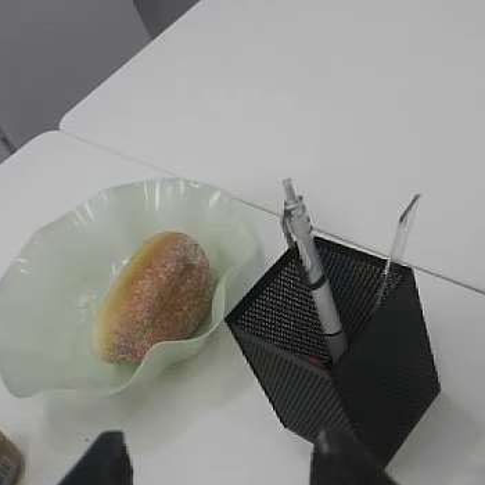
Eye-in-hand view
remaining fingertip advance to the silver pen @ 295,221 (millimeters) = 247
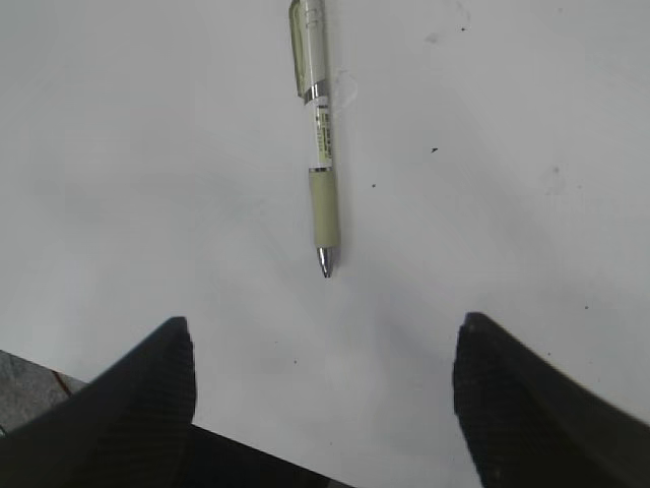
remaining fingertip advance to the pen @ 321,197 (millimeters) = 127
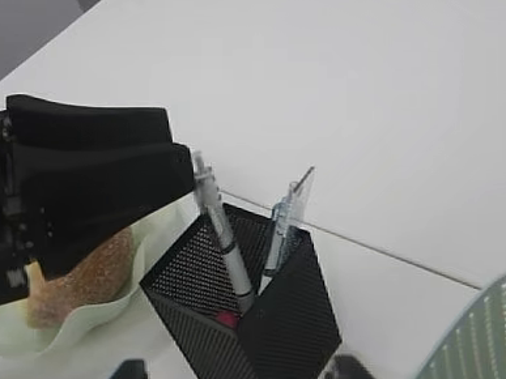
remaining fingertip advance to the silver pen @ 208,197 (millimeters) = 248
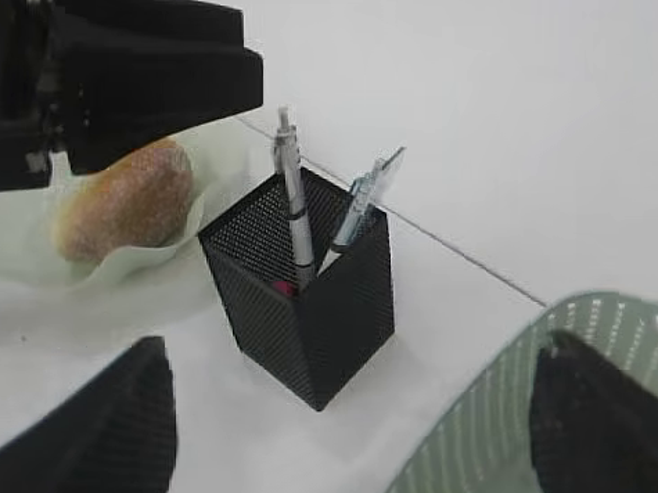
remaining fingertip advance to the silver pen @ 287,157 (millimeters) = 247
